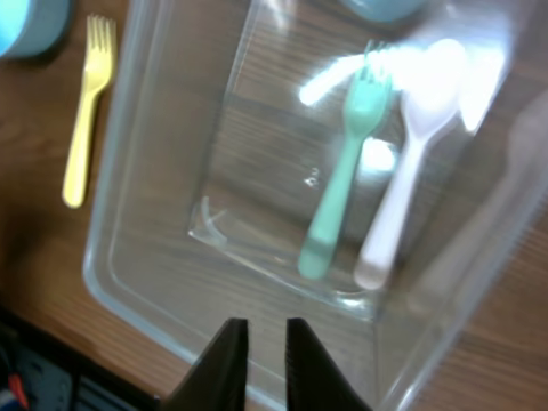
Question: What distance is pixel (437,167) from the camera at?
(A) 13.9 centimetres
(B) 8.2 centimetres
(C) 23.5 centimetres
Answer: (C)

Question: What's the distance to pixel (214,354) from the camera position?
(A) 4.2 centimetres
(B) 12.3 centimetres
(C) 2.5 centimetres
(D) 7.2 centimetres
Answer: (D)

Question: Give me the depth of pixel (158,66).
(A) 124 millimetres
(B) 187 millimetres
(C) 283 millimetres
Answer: (B)

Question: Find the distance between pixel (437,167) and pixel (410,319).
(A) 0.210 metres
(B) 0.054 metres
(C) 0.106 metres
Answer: (C)

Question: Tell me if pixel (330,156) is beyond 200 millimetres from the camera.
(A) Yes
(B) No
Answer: (A)

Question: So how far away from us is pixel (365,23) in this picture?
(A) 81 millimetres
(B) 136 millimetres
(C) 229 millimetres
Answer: (C)

